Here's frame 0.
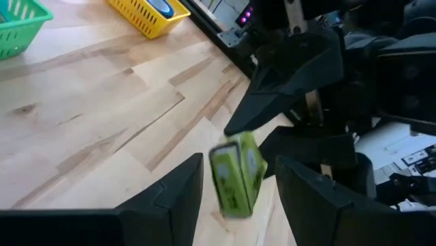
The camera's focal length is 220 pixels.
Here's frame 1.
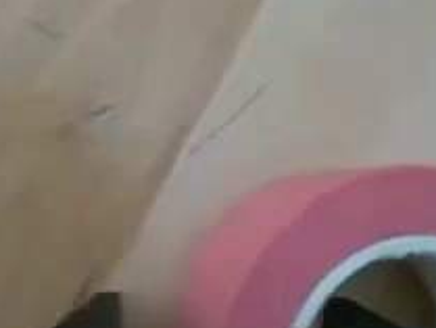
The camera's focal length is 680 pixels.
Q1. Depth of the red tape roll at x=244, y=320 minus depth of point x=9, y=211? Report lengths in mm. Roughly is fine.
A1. -25 mm

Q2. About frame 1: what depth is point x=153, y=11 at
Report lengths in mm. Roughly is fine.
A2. 131 mm

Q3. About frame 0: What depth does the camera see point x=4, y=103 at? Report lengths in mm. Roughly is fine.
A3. 226 mm

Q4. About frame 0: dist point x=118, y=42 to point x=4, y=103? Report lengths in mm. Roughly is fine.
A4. 247 mm

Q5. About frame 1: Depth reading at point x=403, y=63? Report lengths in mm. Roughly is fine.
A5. 151 mm

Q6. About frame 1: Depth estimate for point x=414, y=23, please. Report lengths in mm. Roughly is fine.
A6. 152 mm

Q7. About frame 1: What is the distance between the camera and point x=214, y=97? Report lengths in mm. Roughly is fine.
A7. 134 mm

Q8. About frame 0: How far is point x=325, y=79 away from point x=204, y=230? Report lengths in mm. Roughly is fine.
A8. 257 mm

